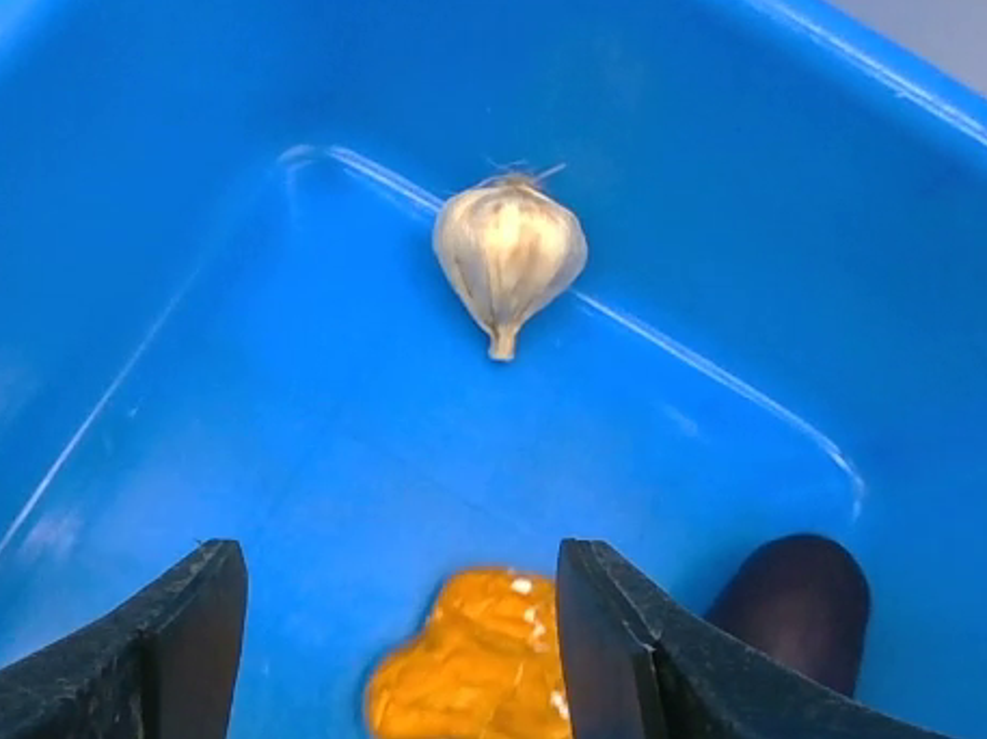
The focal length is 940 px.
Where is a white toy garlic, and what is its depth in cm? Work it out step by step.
Pixel: (504, 232)
Endpoints: (456, 291), (578, 225)
Span in pixels = √((578 - 456)² + (291 - 225)²) = 139 px
Real span ≈ 4.3 cm
Distance = focal length × real span / span in pixels = 940 × 4.3 / 139 = 29.1 cm
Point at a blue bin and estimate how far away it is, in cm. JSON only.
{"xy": [78, 340], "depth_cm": 27.2}
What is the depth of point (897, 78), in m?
0.23
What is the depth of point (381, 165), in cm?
32.7
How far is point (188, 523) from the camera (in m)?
0.29
